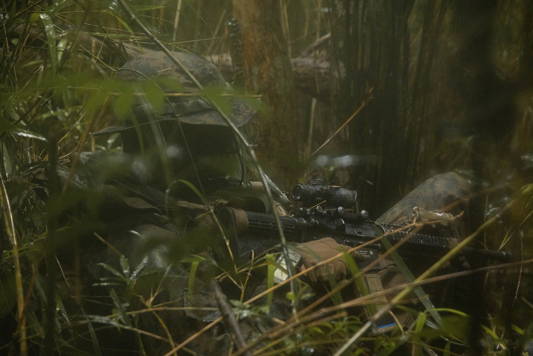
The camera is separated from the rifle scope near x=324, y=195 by 1.67 m.
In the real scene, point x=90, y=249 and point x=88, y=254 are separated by 0.02 m, point to point.
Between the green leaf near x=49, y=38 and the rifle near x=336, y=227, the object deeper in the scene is the rifle.
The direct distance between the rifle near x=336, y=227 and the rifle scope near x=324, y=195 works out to 0.10 m.
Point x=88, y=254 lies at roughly 1.55 m from the camera.
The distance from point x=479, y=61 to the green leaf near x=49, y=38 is 1.32 m.
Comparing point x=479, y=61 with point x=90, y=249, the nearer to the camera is point x=90, y=249.
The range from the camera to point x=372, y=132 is 2.18 m.
